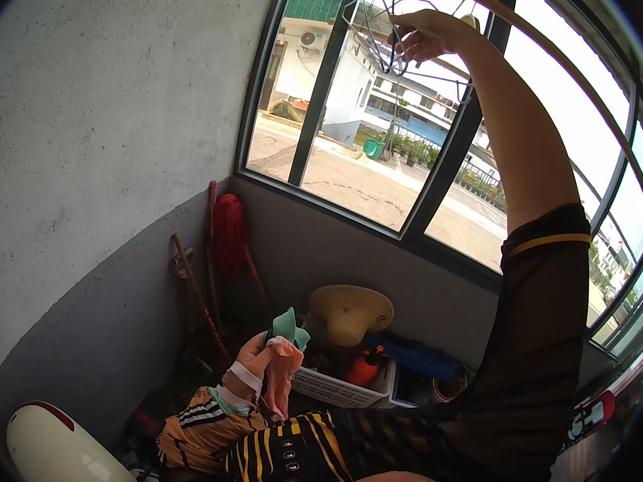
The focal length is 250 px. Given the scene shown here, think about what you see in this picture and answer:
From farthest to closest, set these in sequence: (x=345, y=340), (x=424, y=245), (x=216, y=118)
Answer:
(x=345, y=340) → (x=424, y=245) → (x=216, y=118)

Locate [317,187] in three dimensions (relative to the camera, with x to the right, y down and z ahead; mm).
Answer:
(-62, -807, 3642)

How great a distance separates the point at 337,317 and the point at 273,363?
0.73 meters

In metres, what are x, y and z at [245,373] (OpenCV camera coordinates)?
(-0.104, 0.187, 0.297)

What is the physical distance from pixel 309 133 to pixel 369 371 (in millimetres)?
1131

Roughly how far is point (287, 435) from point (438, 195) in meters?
0.84

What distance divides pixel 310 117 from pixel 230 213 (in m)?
0.48

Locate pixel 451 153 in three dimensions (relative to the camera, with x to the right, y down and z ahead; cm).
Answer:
(43.7, -28.6, 69.9)

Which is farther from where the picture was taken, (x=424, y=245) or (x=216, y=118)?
(x=424, y=245)

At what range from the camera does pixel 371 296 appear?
1033 mm

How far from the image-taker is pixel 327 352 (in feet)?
4.14

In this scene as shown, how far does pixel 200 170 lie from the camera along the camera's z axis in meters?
0.75

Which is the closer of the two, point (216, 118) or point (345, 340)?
point (216, 118)

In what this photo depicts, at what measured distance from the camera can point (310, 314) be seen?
118.1 cm

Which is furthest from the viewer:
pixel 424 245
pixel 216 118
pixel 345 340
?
pixel 345 340

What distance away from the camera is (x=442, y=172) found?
0.74 m

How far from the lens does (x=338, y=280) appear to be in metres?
1.28

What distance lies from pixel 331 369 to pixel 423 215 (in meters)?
1.02

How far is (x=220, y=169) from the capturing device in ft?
2.85

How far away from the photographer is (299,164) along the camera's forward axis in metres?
0.94

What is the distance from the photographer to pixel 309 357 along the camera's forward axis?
1.24m

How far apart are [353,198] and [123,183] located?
11.069 ft
